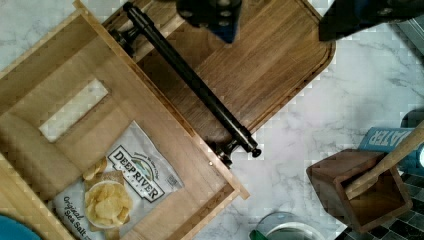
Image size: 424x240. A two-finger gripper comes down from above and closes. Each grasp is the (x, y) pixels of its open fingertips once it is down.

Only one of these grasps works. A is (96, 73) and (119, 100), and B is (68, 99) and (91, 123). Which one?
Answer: B

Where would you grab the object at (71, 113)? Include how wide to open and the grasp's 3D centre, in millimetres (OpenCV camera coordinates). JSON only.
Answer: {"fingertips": [[62, 97], [99, 122]], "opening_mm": 70, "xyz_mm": [-218, -10, 496]}

